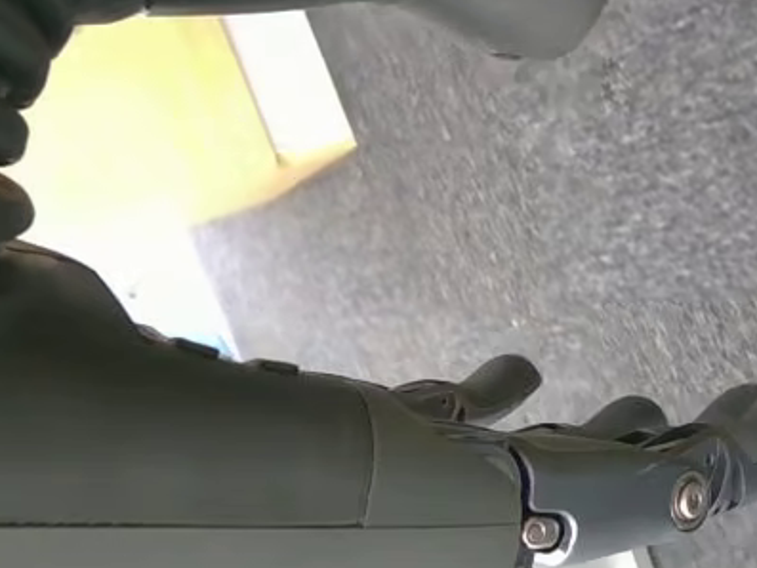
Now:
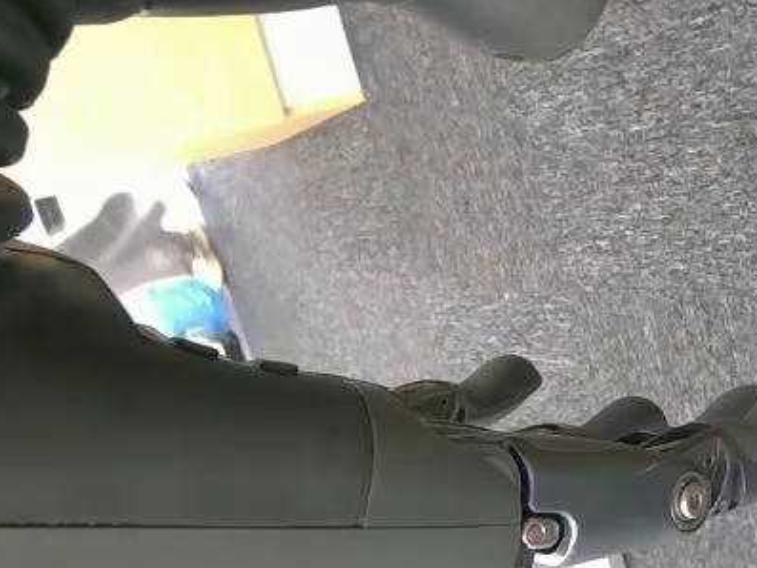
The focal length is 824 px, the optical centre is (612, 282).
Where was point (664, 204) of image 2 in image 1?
[663, 212]
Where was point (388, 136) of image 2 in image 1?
[382, 177]
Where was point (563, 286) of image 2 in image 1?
[570, 307]
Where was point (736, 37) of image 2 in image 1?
[719, 35]
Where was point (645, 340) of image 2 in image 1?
[658, 351]
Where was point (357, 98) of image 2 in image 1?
[349, 143]
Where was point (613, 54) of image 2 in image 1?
[598, 68]
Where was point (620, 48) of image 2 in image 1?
[605, 61]
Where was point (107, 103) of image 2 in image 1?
[103, 171]
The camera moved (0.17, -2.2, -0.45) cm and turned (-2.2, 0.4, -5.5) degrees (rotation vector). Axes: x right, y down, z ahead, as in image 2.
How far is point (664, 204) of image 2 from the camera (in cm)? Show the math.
Match in image 1: (663, 212)
Lens distortion: small
Corrected for the turn = (663, 212) rotated by (2.2, -0.4, 5.5) degrees = (665, 185)
Parallax in y = 185 - 204 = -19 px
Pixels from centre = 185 - 282 = -97 px
Depth = (focal length * move down - pixels from centre * move ahead) / parallax = (824 * (-2.2) - (-97) * (-0.45)) / (-19) = (-1812.8 - 43.65) / (-19) = -1856.45 / (-19) = 97.7 cm
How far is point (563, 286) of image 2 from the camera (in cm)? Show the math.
Match in image 1: (570, 307)
Lens distortion: small
Corrected for the turn = (570, 307) rotated by (2.2, -0.4, 5.5) degrees = (564, 271)
Parallax in y = 271 - 286 = -15 px
Pixels from centre = 271 - 282 = -11 px
Depth = (focal length * move down - pixels from centre * move ahead) / parallax = (824 * (-2.2) - (-11) * (-0.45)) / (-15) = (-1812.8 - 4.95) / (-15) = -1817.75 / (-15) = 121.2 cm
